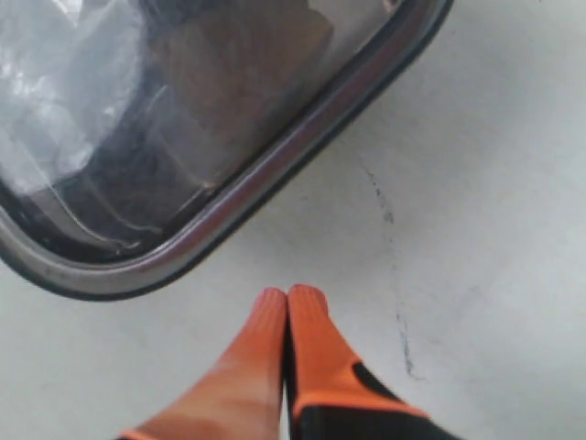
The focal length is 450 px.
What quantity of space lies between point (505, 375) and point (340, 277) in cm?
7.5

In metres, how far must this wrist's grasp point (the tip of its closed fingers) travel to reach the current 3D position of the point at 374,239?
0.08

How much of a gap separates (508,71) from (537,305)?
0.09 meters

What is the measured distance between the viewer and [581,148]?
6.61 inches

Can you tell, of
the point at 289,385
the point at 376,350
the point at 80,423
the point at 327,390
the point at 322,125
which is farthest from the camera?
the point at 80,423

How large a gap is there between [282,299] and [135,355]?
16.3 centimetres

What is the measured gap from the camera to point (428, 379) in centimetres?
19.1

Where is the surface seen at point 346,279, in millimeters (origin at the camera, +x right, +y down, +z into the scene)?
(24, 35, 198)

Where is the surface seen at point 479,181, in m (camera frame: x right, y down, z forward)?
(0.074, -0.007, 0.179)

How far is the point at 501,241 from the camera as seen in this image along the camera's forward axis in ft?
0.58

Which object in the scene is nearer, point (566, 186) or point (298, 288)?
point (298, 288)

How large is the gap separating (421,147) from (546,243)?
0.194 ft

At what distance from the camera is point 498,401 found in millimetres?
183

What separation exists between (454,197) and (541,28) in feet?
0.23

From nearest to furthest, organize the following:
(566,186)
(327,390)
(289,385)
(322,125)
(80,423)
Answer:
1. (327,390)
2. (289,385)
3. (322,125)
4. (566,186)
5. (80,423)

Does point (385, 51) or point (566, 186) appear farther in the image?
point (566, 186)

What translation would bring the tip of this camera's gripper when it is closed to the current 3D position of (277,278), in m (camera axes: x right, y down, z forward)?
(-0.006, 0.004, 0.088)

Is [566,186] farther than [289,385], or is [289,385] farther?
[566,186]

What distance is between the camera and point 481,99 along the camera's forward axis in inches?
6.94

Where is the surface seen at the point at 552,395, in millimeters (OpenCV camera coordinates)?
(102, 76, 177)

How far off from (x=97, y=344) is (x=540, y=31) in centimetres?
25.2

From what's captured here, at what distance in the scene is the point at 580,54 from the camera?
0.543ft

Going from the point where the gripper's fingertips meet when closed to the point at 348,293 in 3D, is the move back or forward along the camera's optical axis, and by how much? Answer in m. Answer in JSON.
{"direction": "forward", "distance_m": 0.078}

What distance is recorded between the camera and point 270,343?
0.09 metres

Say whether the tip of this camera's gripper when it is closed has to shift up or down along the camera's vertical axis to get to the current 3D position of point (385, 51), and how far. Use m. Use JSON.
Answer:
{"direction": "up", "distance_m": 0.071}

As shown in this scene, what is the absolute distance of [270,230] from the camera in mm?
207

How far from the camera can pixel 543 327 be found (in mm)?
176
